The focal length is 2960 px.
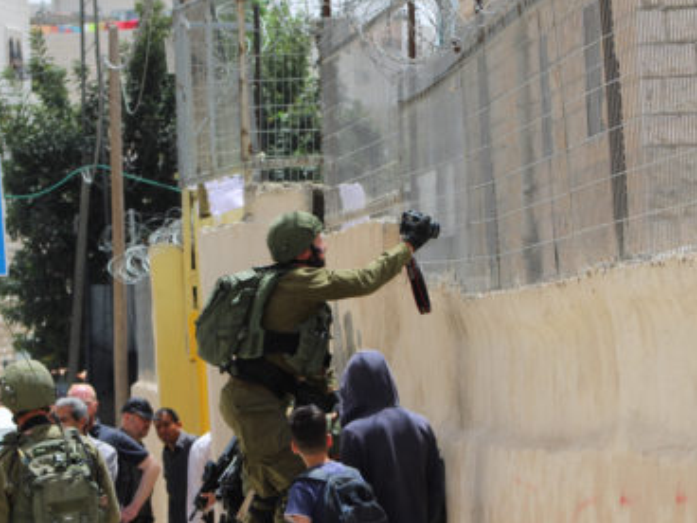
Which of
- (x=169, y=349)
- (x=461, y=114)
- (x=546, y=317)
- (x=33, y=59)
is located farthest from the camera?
(x=33, y=59)

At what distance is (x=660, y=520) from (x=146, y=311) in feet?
85.1

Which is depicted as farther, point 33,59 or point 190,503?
point 33,59

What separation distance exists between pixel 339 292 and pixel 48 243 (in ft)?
135

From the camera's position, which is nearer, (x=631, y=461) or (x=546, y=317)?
(x=631, y=461)

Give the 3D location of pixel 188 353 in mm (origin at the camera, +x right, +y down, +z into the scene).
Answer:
(-1421, 816, 26295)

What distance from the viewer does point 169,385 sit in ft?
86.7

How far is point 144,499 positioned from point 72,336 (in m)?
30.7

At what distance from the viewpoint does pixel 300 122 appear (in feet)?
65.8

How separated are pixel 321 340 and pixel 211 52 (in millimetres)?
8674

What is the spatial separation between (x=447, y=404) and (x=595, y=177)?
12.5 feet

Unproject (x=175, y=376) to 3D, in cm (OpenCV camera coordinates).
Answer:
(-155, 102, 2648)

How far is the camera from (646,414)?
9.33 meters

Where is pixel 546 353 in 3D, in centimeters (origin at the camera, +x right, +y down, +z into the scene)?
(75, 35, 1124)

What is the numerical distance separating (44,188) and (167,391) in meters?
26.8

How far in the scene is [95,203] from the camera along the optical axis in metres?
53.5

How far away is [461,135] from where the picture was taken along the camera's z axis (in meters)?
13.2

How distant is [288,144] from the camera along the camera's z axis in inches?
780

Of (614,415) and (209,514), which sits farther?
(209,514)

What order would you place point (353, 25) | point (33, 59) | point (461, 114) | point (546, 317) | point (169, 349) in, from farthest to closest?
point (33, 59) > point (169, 349) > point (353, 25) > point (461, 114) > point (546, 317)

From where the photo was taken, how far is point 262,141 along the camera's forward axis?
64.8ft

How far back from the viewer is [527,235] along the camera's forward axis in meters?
11.5

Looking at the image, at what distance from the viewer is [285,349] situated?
13.0 m
